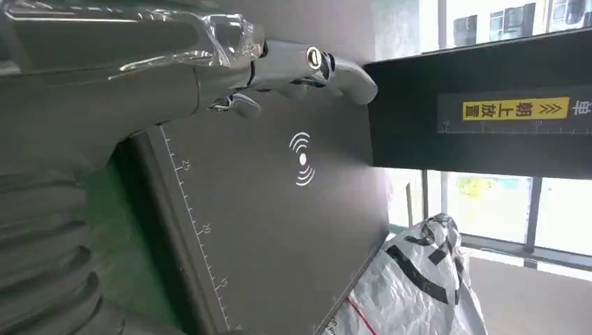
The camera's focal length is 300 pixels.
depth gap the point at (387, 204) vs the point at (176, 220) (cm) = 31
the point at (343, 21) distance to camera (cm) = 36
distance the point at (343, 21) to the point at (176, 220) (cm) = 30
